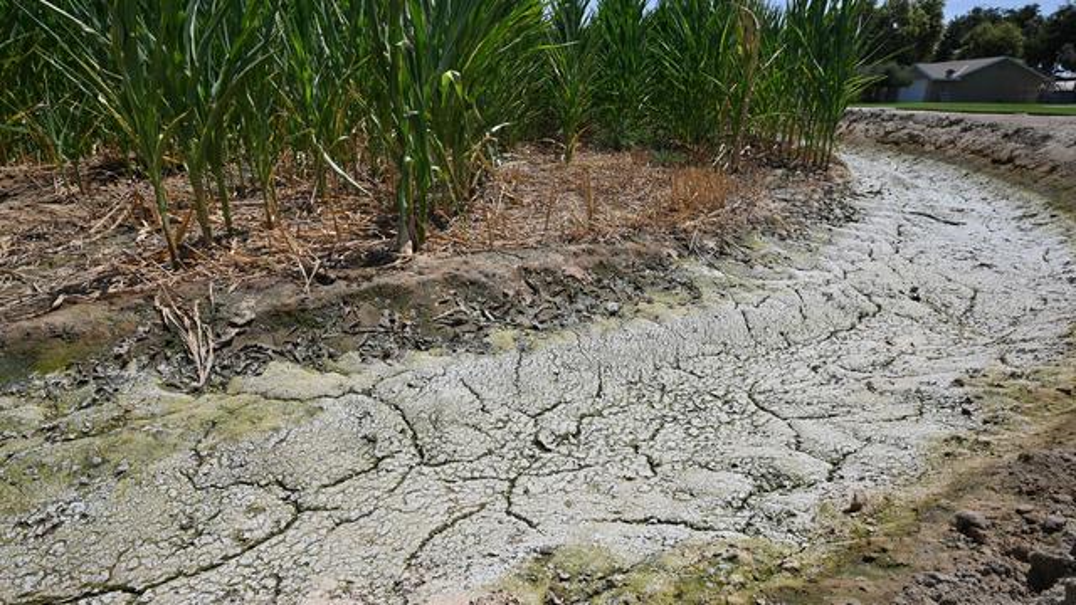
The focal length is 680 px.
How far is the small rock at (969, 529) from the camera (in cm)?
124.9
